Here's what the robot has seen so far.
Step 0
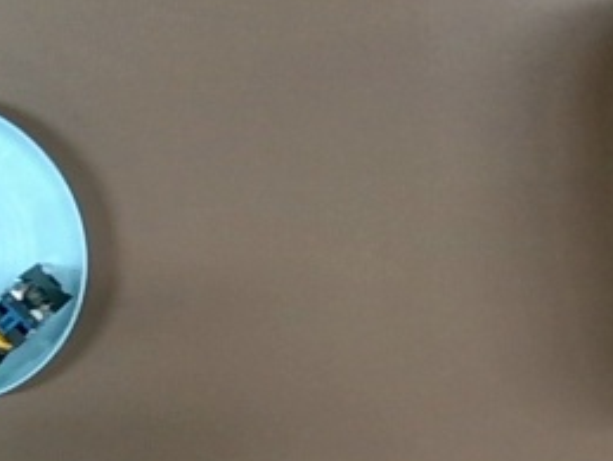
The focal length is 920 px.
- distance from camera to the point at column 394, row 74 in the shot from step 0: 528 millimetres
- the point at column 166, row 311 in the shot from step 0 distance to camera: 559 millimetres
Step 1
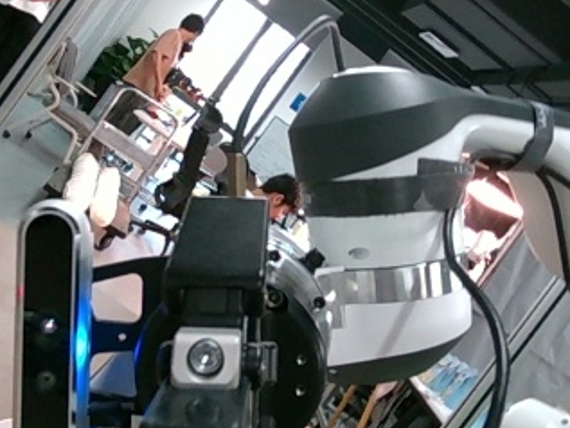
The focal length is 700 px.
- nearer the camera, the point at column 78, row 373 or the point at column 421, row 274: the point at column 78, row 373
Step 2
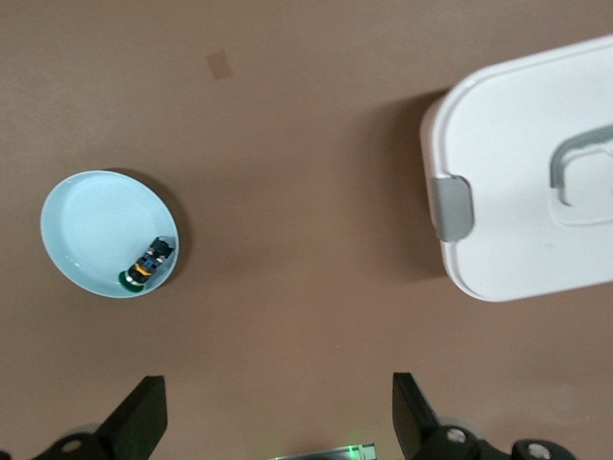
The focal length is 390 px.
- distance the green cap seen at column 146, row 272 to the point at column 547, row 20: 586 millimetres
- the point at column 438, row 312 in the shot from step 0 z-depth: 547 millimetres
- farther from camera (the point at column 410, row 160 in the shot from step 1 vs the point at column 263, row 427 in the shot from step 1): the point at column 410, row 160 in the shot from step 1
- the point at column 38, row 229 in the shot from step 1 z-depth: 211 millimetres
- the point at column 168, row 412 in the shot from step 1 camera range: 148 millimetres
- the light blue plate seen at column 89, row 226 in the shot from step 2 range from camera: 532 millimetres
